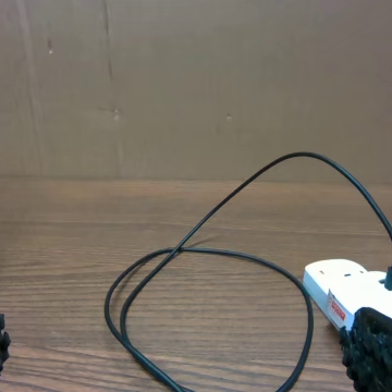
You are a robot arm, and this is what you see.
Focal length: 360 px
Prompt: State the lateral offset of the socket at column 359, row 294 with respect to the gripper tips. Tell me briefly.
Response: Probably 0.144m to the right.

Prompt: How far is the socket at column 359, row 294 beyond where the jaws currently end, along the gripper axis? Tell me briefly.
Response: 0.157m.

